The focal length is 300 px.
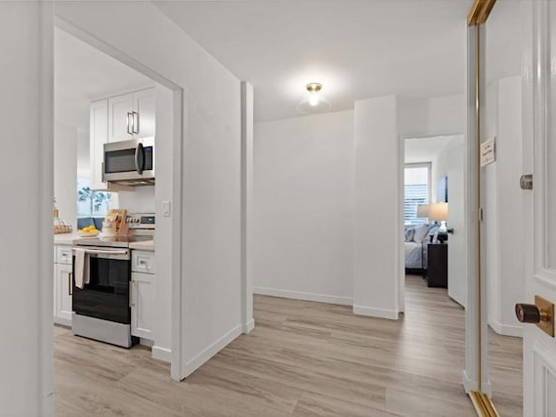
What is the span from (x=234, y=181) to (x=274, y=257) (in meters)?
1.71

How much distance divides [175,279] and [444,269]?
3.76 m

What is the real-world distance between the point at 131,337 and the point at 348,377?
1785 mm

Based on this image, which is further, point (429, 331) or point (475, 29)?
point (429, 331)

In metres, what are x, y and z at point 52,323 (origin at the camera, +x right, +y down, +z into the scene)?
(-0.56, 0.29, 0.75)

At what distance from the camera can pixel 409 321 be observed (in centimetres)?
306

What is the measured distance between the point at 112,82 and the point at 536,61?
315 cm

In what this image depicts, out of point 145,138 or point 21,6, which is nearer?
point 21,6

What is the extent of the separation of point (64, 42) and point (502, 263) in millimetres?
3126

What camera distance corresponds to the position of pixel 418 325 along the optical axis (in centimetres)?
294

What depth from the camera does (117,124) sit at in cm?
306

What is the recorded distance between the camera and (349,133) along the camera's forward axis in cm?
371

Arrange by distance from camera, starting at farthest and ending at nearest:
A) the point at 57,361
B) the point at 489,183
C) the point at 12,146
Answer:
the point at 57,361 > the point at 489,183 > the point at 12,146

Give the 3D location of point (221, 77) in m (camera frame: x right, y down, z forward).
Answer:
(-0.48, -1.12, 2.56)

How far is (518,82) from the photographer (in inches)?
42.8

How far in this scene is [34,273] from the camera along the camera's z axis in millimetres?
727

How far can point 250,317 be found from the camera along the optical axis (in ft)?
9.57

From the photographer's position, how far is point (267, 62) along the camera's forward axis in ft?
8.28

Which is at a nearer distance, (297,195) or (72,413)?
(72,413)

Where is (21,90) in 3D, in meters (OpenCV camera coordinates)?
(-0.59, -0.27, 0.70)

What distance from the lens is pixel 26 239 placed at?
71cm

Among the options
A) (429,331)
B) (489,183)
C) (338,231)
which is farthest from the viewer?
(338,231)

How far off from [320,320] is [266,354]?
925mm
